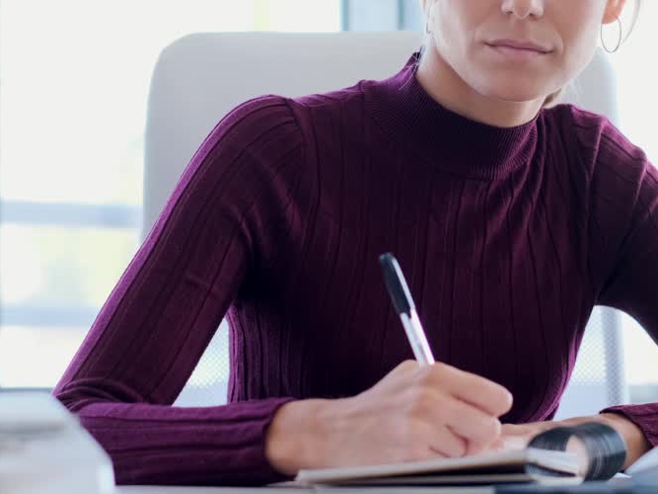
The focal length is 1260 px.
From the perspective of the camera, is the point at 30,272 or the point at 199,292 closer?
the point at 199,292

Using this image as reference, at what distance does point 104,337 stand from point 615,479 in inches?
19.4

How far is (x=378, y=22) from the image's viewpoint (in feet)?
9.34

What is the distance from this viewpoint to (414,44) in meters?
1.48

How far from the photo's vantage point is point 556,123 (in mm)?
1457

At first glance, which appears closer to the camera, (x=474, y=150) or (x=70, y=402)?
(x=70, y=402)

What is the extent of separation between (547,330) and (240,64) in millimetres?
448

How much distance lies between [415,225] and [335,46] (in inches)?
10.6

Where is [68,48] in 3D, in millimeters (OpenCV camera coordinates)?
(-566, -430, 2717)

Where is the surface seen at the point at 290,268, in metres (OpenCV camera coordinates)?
(-0.04, 0.02, 1.30)

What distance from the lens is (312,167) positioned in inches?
51.7

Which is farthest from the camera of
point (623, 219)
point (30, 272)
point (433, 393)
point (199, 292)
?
point (30, 272)

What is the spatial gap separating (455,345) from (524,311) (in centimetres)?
8

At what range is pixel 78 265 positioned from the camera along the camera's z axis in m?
2.72

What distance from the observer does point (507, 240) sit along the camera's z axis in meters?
1.36

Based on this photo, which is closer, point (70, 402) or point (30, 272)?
point (70, 402)

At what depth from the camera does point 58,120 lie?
271 cm

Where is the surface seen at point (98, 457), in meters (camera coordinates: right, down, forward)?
(-0.09, 0.08, 0.49)

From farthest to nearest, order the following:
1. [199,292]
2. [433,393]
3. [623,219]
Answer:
[623,219] → [199,292] → [433,393]

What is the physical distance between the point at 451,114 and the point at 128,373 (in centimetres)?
46

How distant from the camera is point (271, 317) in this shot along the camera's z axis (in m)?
1.34

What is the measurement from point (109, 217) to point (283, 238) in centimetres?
151

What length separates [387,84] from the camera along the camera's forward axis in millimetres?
1391
